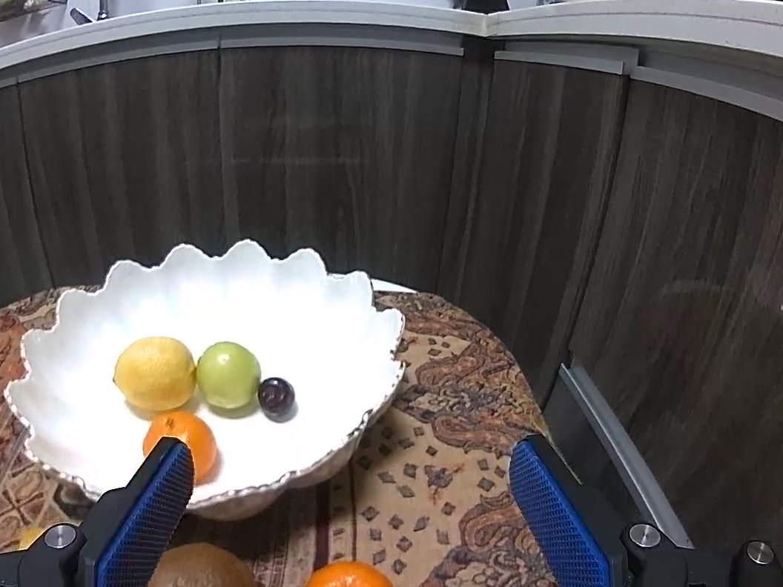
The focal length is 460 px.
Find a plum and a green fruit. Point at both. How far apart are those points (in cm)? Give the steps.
Plum: at (276, 396), depth ≈ 30.9 cm
Green fruit: at (230, 377), depth ≈ 30.3 cm
Offset in the image plane ≈ 3.3 cm
Depth offset = 30.9 − 30.3 = 0.6 cm
Total distance = √(offset in the image plane² + depth offset²) = √(3.3² + 0.6²) = 3.4 cm
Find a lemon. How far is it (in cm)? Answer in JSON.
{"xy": [156, 373], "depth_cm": 28.6}
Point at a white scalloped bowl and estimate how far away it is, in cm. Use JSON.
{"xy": [337, 309], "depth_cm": 37.4}
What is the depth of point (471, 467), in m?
0.288
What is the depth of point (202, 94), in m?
0.655
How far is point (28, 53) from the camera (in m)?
0.547
